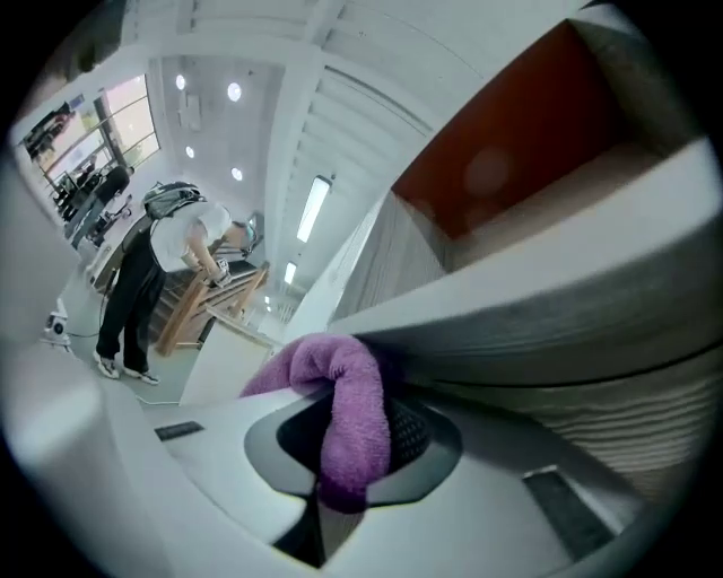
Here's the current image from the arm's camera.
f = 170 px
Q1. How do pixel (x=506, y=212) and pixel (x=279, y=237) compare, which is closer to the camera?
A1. pixel (x=506, y=212)

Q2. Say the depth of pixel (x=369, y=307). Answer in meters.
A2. 0.14

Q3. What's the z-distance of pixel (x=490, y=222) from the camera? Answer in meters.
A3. 0.19

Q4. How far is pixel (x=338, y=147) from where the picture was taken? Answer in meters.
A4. 1.49

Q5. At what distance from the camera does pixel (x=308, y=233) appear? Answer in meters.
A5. 2.32

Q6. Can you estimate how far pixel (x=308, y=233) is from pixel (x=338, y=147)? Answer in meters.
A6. 1.20

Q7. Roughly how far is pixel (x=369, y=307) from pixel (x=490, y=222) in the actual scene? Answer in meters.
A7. 0.21

